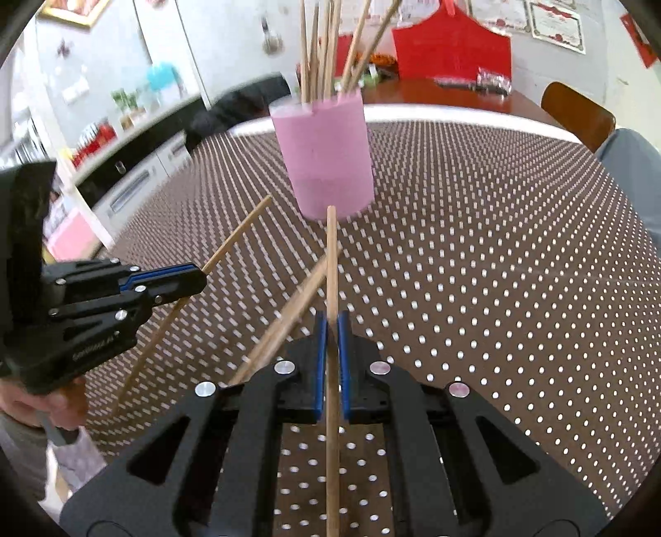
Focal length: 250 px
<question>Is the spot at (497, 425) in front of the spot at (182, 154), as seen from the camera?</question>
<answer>Yep</answer>
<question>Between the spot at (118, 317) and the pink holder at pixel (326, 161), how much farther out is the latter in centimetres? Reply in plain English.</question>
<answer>My estimate is 10.4cm.</answer>
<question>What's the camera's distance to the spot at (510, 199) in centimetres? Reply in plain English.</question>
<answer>It's roughly 21.5cm from the lens.</answer>
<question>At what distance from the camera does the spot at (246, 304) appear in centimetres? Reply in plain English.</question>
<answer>I'd estimate 19.8cm.</answer>
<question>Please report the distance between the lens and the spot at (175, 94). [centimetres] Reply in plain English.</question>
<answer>Roughly 104.9cm.</answer>
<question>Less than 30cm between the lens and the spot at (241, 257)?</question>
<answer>Yep</answer>
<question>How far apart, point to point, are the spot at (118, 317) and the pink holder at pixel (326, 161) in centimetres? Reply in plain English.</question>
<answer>About 18.3cm, straight-line.</answer>
